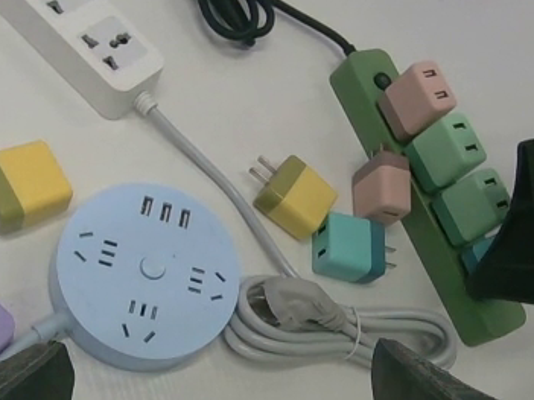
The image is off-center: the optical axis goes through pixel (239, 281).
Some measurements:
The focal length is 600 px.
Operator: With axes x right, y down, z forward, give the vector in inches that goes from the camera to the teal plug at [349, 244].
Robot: (2.9, -1.0, 16.0)
